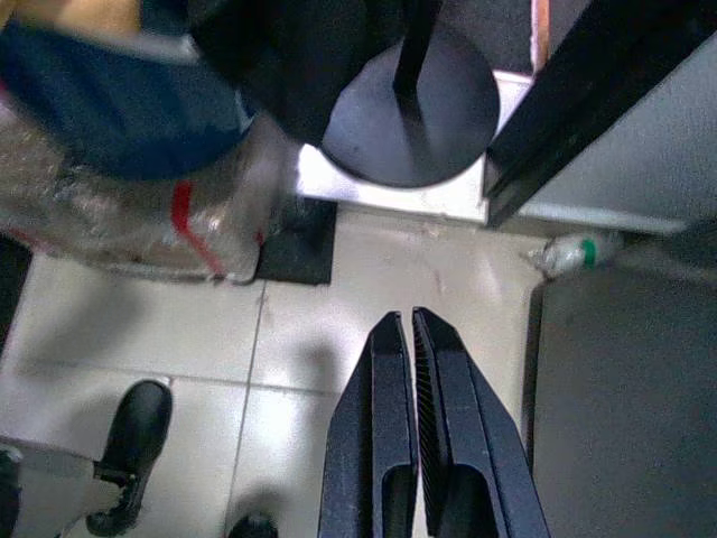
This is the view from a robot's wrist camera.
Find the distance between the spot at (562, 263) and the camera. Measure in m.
~0.689m
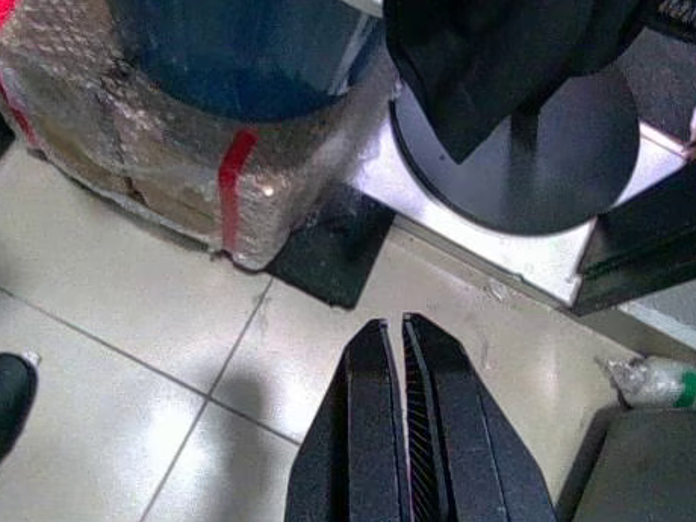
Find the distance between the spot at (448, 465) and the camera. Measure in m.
~0.074m
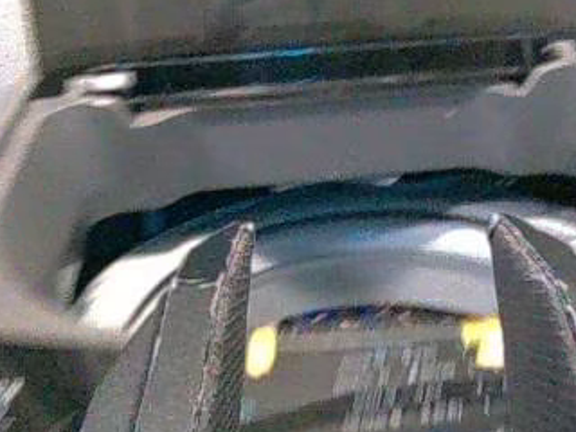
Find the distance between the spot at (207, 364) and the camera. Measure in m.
~0.079m
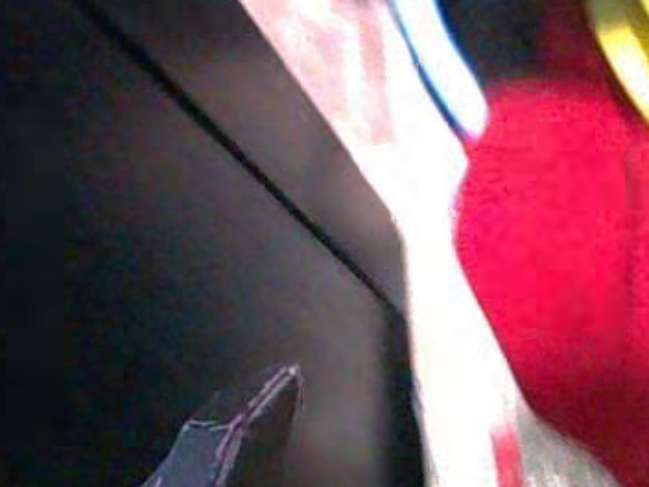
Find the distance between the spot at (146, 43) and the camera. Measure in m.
~0.311m
